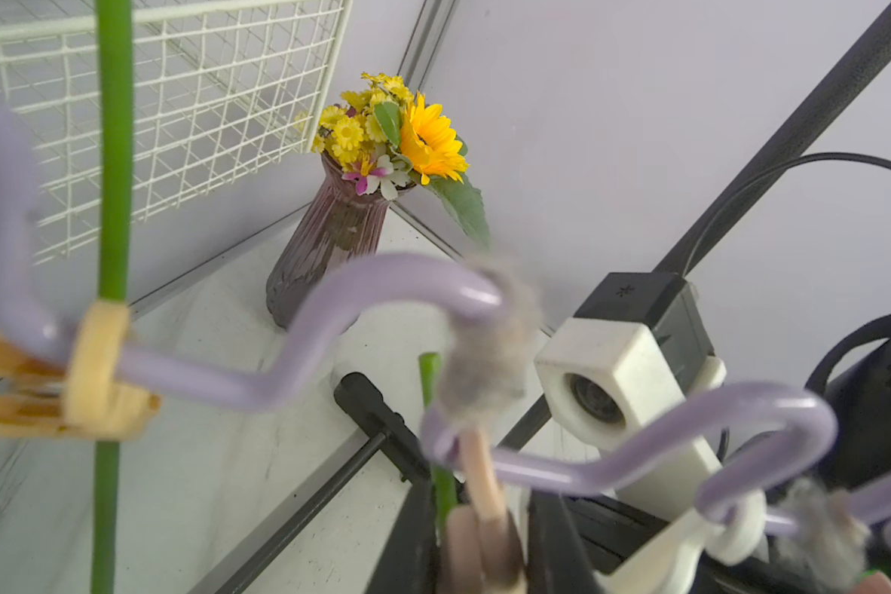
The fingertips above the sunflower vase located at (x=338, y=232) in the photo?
No
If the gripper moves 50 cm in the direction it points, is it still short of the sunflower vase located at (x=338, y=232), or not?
No
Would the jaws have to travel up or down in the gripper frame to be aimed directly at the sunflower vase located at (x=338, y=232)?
Down
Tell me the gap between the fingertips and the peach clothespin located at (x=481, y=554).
0.6 in
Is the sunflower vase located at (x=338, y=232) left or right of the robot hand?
Left
